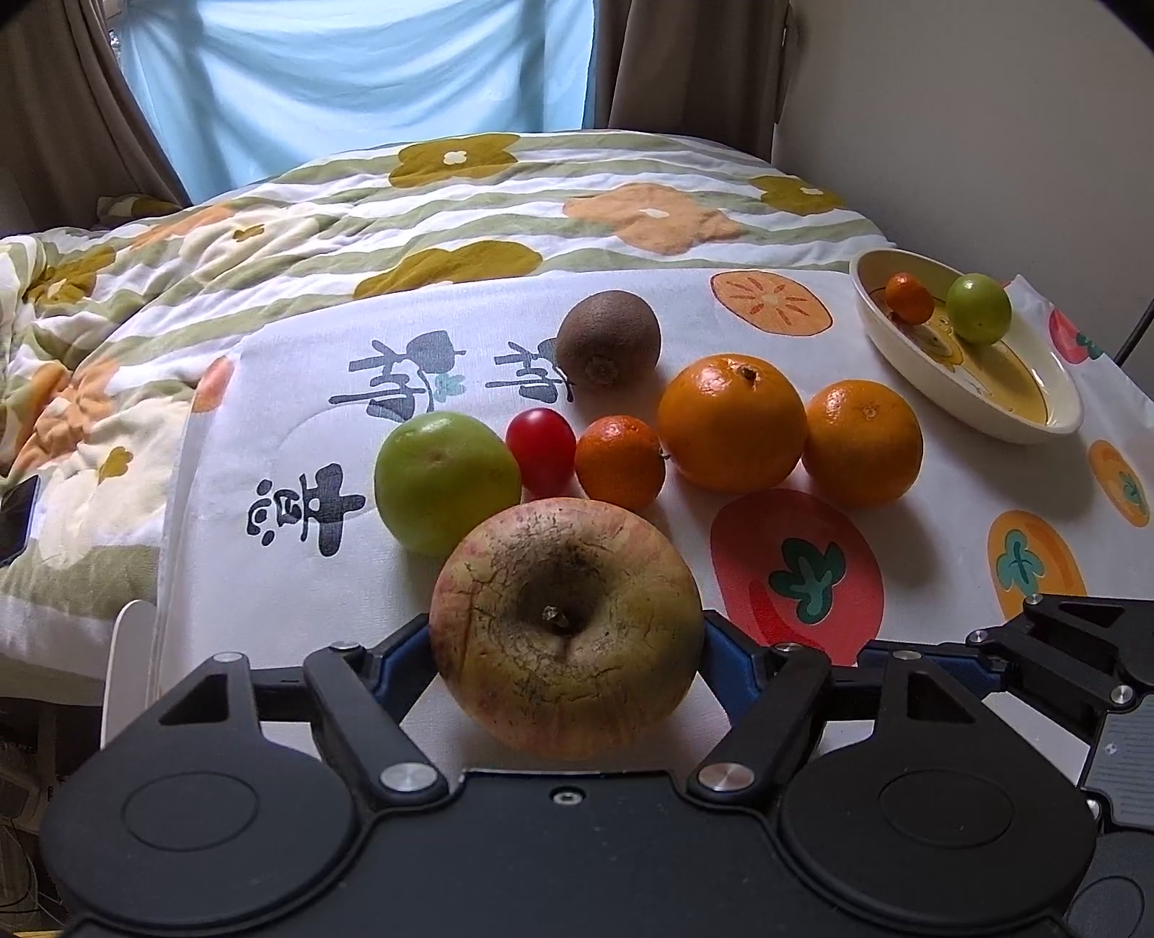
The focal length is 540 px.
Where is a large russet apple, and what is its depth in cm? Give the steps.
Pixel: (567, 626)
Edges: (458, 702), (673, 548)
Span in pixels = √((673 − 458)² + (702 − 548)²) = 264 px
True span ≈ 6.3 cm
Distance from the camera = focal length × true span / span in pixels = 540 × 6.3 / 264 = 12.9 cm
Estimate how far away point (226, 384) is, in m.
0.252
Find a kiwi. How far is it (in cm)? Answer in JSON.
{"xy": [611, 337], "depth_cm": 23.4}
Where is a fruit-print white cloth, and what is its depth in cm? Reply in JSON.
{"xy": [322, 385], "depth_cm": 25.2}
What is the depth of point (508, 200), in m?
0.801
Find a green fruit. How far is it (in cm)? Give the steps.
Pixel: (446, 473)
Edges: (383, 520), (497, 436)
Span in pixels = √((497 − 383)² + (520 − 436)²) = 142 px
True span ≈ 4.8 cm
Distance from the camera = focal length × true span / span in pixels = 540 × 4.8 / 142 = 18.3 cm
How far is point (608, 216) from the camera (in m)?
0.768
